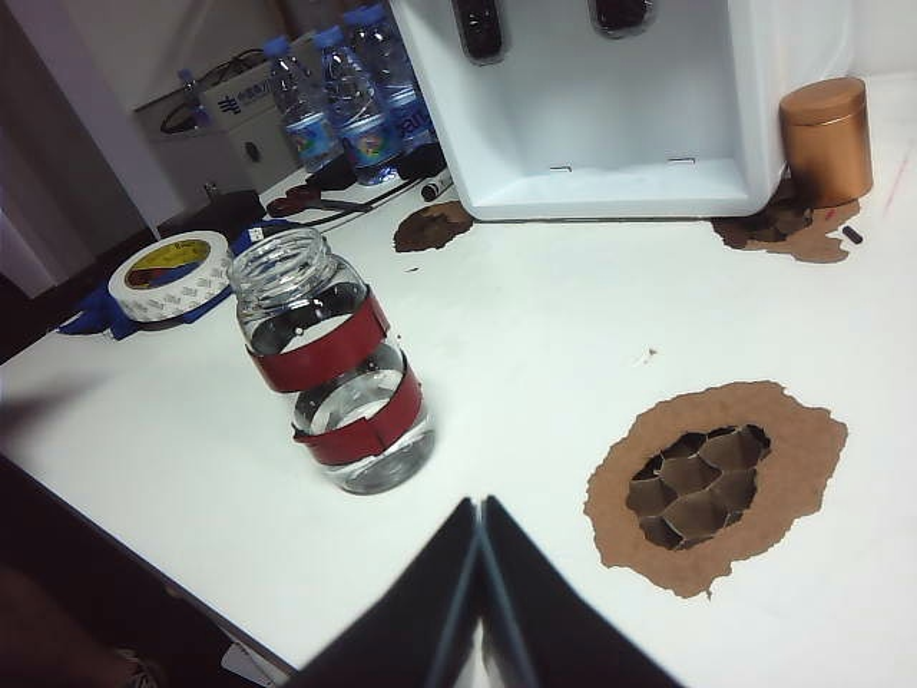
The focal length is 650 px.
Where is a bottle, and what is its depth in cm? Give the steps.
Pixel: (361, 121)
Edges: (331, 116), (377, 95)
Size in pixels = √((377 − 331)² + (116 − 95)²) = 51 px
Physical size ≈ 5.6 cm
Distance = focal length × physical size / size in pixels = 650 × 5.6 / 51 = 71.4 cm
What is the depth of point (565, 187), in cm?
51.4
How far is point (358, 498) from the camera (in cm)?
33.4
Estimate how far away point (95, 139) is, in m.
2.352
